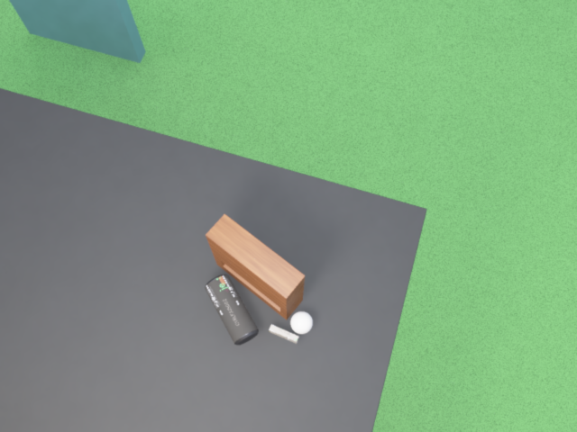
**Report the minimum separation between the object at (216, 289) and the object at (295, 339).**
2.0 centimeters

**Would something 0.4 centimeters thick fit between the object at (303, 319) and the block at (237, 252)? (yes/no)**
yes

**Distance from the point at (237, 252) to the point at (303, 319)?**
20.3 centimeters

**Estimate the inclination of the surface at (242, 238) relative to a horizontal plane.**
0 degrees

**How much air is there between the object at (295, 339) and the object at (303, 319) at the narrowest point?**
0.6 centimeters

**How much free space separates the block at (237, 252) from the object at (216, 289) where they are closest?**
0.7 centimeters

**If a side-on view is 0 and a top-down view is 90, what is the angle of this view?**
68 degrees

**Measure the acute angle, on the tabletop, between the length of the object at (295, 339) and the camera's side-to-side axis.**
24 degrees

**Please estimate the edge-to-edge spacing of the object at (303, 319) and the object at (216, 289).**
6.3 centimeters

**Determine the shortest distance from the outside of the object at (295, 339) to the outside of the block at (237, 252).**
2.4 centimeters

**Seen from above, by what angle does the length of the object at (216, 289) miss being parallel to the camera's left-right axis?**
60 degrees

